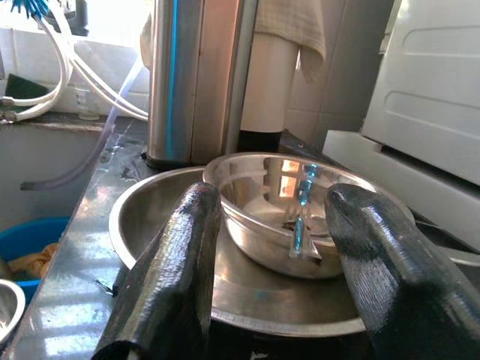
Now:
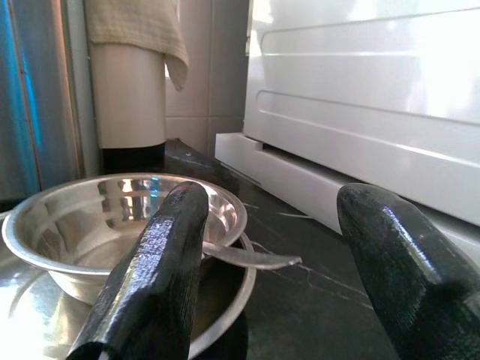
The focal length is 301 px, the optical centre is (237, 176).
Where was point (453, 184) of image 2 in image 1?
out of view
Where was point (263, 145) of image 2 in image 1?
[383, 147]
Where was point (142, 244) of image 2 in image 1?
on the gripper
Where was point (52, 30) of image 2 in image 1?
[230, 17]
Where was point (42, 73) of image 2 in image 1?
[214, 54]
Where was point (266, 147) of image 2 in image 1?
[386, 149]
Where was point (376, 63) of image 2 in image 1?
out of view
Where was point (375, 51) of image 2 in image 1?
out of view
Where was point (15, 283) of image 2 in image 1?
hidden
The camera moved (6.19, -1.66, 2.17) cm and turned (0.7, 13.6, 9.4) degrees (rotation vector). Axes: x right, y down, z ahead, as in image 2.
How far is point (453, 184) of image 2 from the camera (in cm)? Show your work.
In image 1: out of view, so can't triangulate
Depth ≈ 24.5 cm
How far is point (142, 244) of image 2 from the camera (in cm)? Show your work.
In image 1: it moves with the camera, so can't triangulate
Depth ≈ 6.6 cm
